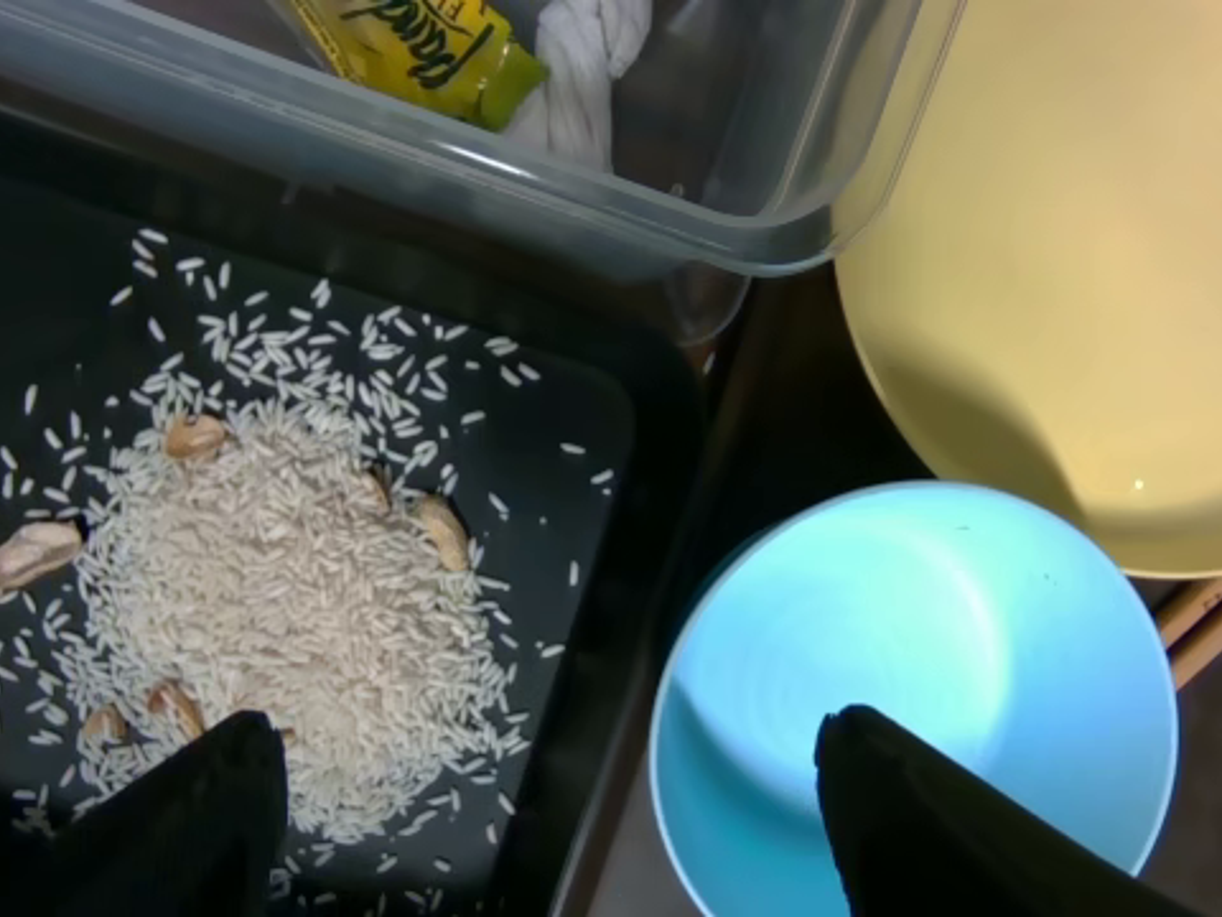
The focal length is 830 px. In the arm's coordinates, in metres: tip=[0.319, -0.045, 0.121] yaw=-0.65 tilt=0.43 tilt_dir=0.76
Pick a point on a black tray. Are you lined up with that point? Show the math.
Black tray: pixel (637, 378)
Going straight down, the gripper lands at: (508, 570)
Offset right in the image ≈ 0.034 m
Offset up in the image ≈ 0.052 m
Image right, in the arm's axes = (cos(yaw), sin(yaw)) = (cos(-0.65), sin(-0.65)) = (0.796, -0.605)
Image up, in the arm's axes = (-sin(yaw), cos(yaw)) = (0.605, 0.796)
Move = offset right · image right + offset up · image up = 0.034 · (0.796, -0.605) + 0.052 · (0.605, 0.796) = (0.059, 0.021) m
New position = tip + move = (0.319, -0.045) + (0.059, 0.021) = (0.378, -0.024) m
Length of the move = √(0.059² + 0.021²) = 0.063 m
Lined up (within 0.02 m)? 0.063 ≥ 0.02, so no
